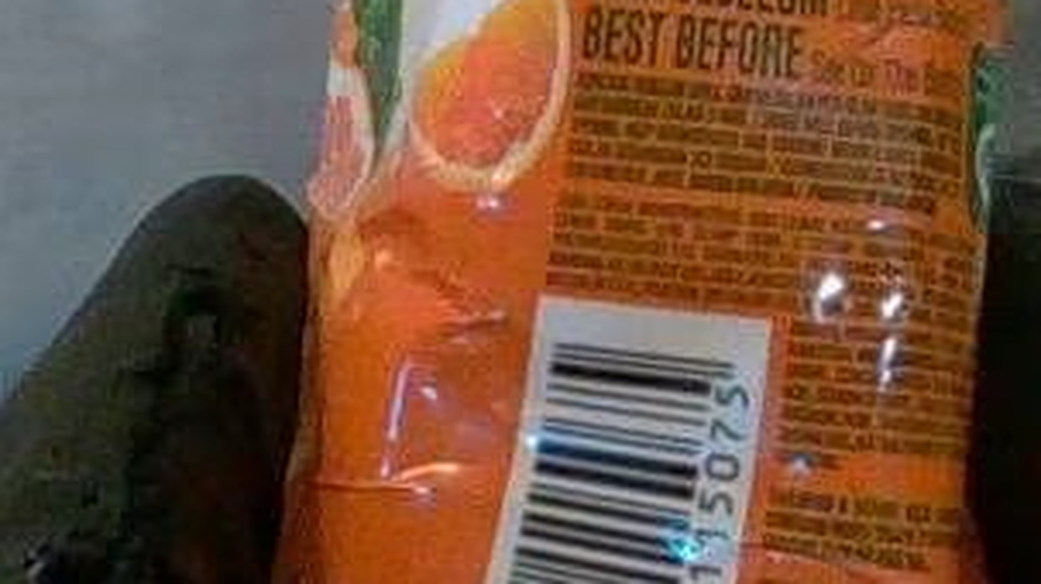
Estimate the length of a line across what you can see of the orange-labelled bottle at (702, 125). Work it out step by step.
Actual size ≈ 3.7 cm
Opposite edges: (329, 112), (991, 136)
Apparent size = √((991 - 329)² + (136 - 112)²) = 662 px
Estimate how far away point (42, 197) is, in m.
0.23
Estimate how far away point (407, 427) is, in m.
0.07
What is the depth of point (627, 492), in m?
0.07
